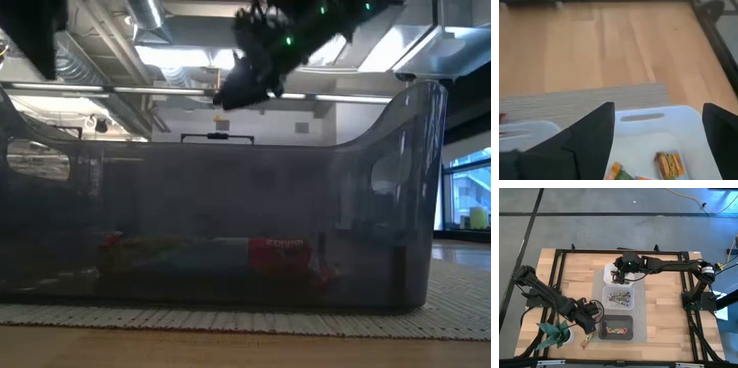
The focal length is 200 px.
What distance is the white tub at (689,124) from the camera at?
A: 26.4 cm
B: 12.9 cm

A

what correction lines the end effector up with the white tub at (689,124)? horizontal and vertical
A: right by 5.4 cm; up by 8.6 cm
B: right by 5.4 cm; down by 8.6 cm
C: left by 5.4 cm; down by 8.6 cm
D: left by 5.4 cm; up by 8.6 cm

B

